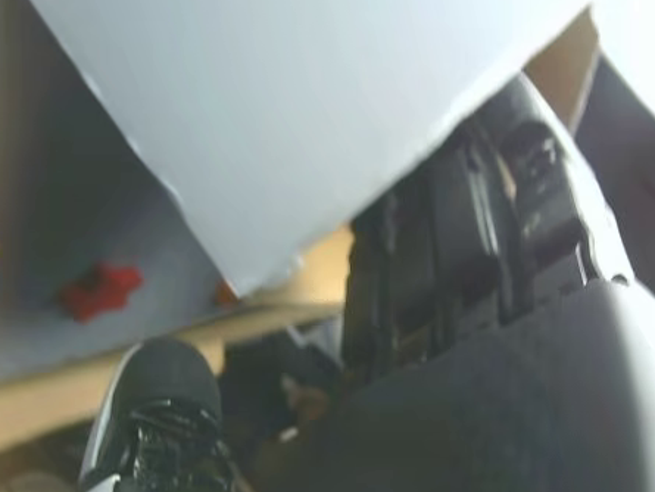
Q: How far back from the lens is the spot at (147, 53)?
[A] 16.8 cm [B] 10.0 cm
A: A
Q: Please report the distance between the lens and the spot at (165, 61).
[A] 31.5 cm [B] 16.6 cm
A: B
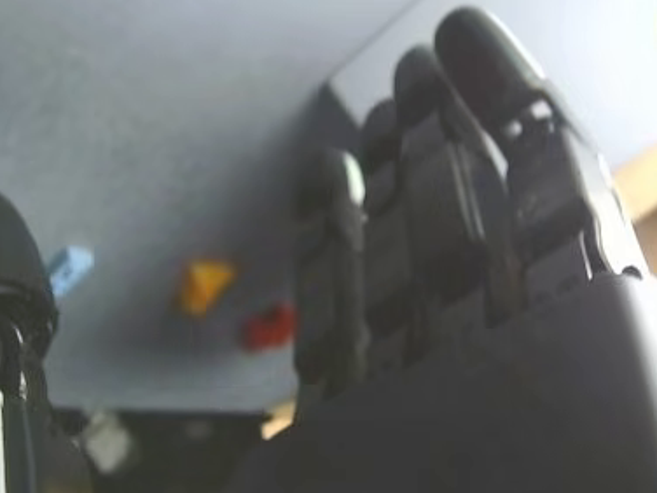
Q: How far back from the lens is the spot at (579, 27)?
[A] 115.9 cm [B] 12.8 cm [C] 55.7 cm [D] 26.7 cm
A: D
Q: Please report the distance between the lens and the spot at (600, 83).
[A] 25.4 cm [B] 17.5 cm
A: A
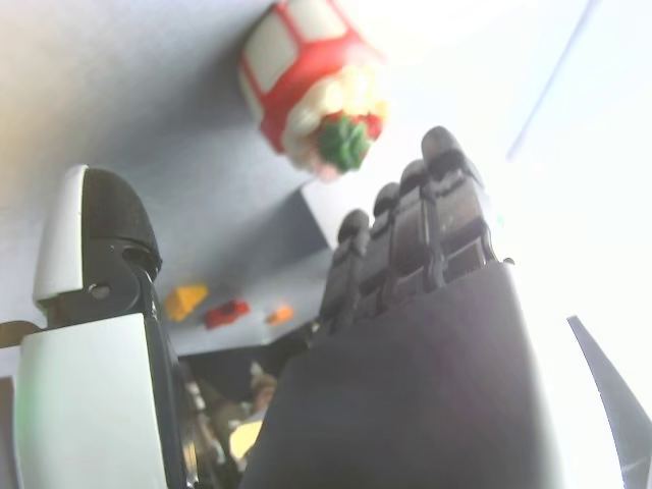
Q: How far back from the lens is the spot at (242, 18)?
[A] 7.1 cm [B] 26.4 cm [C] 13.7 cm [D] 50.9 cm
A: C
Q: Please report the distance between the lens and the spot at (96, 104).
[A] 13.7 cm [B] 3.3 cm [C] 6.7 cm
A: A
